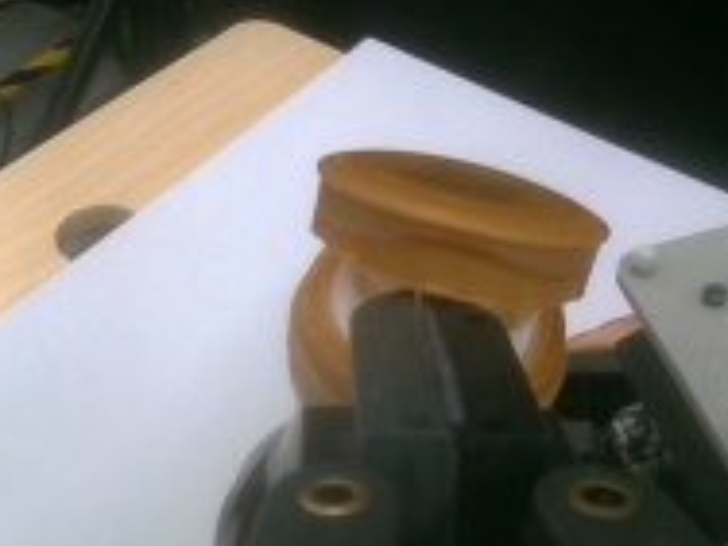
Q1. Which of the spot at pixel column 83, row 87 and the spot at pixel column 516, row 455 is at the front, depth-wise?
A1. the spot at pixel column 516, row 455

Q2. Distance of the spot at pixel column 373, row 1 from the lens?
A2. 1122 mm

Q3. From the camera, how far is the spot at pixel column 679, row 253?
A3. 174 mm

